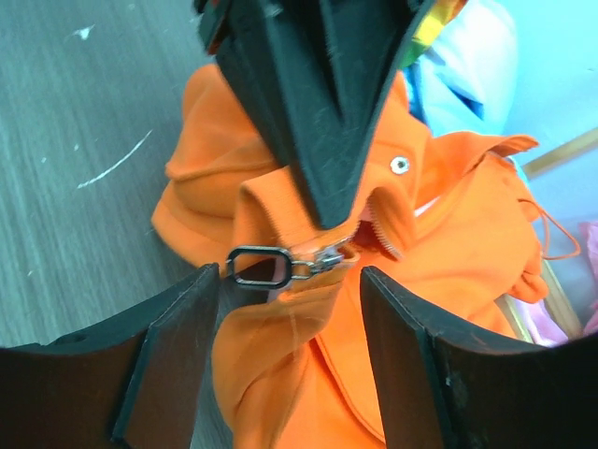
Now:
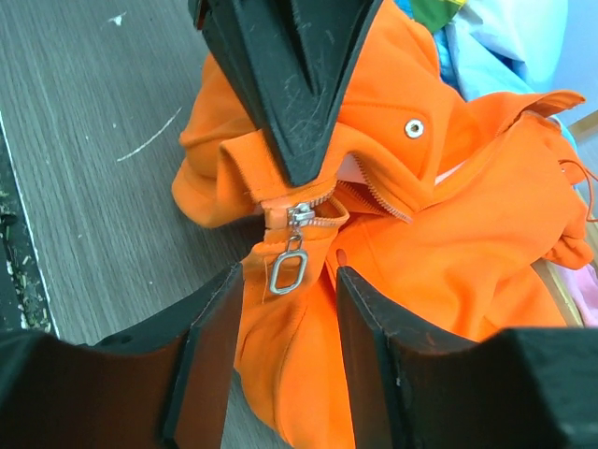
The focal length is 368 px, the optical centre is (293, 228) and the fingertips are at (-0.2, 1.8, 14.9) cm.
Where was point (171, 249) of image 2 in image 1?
[136, 286]
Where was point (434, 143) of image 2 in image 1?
[416, 180]
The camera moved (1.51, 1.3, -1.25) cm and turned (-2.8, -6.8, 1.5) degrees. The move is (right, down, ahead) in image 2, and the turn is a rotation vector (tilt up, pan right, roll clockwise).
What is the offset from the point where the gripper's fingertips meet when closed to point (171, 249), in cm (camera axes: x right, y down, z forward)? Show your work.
In image 1: (136, 286)
Lens distortion: small
With the camera's turn undone = (136, 286) rotated by (2.8, 6.8, -1.5) degrees = (187, 269)
Shift in y = 269 - 249 = 20 px
Pixels from centre = 269 - 228 = 41 px
Depth = (focal length * move down - pixels from centre * move ahead) / shift = (368 * 1.3 - 41 * (-1.25)) / 20 = (478.4 - (-51.25)) / 20 = 529.65 / 20 = 26.5 cm
Right of the camera = (x - centre x) * depth / focal length = (171 - 293) * 26.5 / 368 = -8.8 cm
Down from the camera = (y - centre y) * depth / focal length = (249 - 228) * 26.5 / 368 = 1.5 cm
Offset = (right, down, depth) - fingertips = (-8.8, 1.5, 26.5) - (-0.2, 1.8, 14.9) = (-8.6, -0.3, 11.6) cm
Would the fingertips close on that exact spot? no
